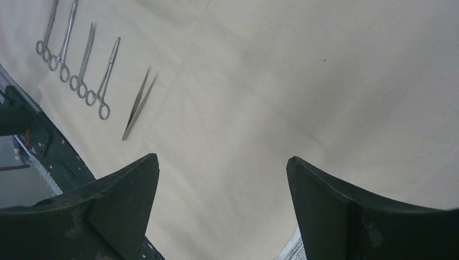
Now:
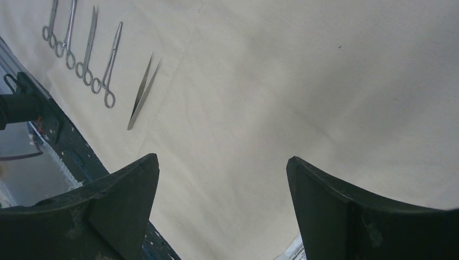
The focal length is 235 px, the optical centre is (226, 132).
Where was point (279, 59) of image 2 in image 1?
[270, 71]
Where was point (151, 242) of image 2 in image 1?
[144, 255]
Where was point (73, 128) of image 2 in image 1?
[63, 141]
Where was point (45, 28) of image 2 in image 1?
[40, 43]
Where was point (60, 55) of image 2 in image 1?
[53, 68]
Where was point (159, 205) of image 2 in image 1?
[153, 215]
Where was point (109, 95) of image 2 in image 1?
[104, 106]
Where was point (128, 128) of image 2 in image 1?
[123, 139]
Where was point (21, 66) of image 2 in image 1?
[10, 80]
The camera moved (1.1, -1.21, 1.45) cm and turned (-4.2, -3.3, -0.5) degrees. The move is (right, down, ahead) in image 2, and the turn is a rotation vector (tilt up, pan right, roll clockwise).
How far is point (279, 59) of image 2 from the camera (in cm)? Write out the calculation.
Match in image 1: (270, 71)
Lens distortion: small
Corrected for the turn = (270, 71) rotated by (4.2, 3.3, 0.5) degrees = (286, 52)
Disparity in x = 286 − 279 = 7 px, too small to triangulate
Estimated depth ≈ 23.8 cm
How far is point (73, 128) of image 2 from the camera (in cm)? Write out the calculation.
Match in image 1: (63, 141)
Lens distortion: small
Corrected for the turn = (63, 141) rotated by (4.2, 3.3, 0.5) degrees = (82, 122)
Disparity in x = 82 − 73 = 9 px, too small to triangulate
Estimated depth ≈ 47.7 cm
